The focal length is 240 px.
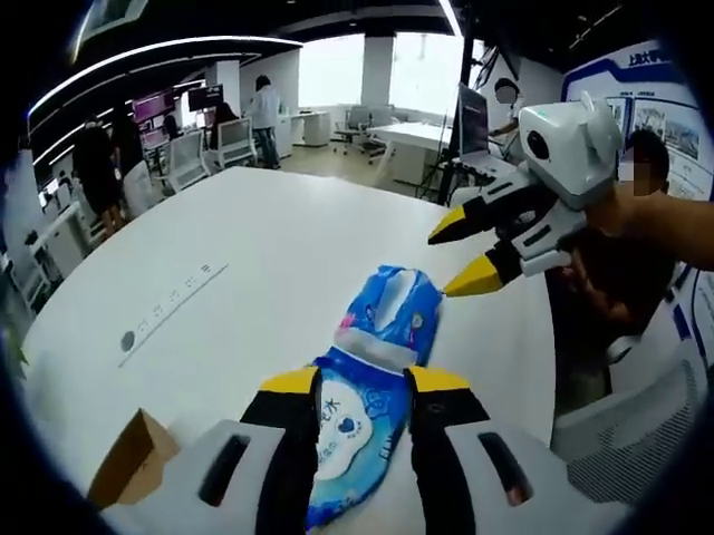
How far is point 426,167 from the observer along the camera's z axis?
267.0 cm

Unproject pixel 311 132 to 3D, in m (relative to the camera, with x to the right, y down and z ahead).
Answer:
(-1.084, -2.715, 4.137)

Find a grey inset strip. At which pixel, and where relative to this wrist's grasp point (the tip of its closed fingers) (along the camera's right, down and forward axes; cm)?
(167, 308), offset (-32.9, 2.0, 16.4)

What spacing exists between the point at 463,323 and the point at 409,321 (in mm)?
115

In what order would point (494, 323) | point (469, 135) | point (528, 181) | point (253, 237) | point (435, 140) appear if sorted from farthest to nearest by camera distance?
point (435, 140)
point (469, 135)
point (253, 237)
point (494, 323)
point (528, 181)

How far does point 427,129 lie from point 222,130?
230.5 centimetres

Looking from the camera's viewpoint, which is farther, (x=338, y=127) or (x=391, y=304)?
(x=338, y=127)

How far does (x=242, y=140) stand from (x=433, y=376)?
308.5 centimetres

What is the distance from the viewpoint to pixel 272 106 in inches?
105.34

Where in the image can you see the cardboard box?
(127, 457)

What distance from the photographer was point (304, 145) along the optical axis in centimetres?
441.0

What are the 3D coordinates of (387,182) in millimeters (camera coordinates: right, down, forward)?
(283, -1074, 2877)

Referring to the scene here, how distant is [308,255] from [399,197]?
1.095 ft

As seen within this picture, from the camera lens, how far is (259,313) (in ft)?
1.006

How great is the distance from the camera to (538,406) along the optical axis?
0.663 feet

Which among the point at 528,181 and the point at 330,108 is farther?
the point at 330,108

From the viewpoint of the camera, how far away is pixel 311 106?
441.0 centimetres

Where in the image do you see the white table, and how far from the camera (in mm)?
[257,246], 424 mm

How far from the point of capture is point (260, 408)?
0.227ft

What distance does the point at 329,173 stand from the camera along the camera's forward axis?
10.101ft

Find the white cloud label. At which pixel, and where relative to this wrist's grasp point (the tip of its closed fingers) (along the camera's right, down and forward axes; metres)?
[348, 430], offset (-0.013, 0.098, 0.051)
